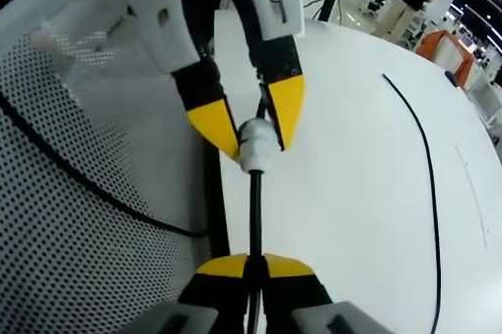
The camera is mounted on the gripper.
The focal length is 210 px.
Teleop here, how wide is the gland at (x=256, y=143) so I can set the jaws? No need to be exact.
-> 2 cm.
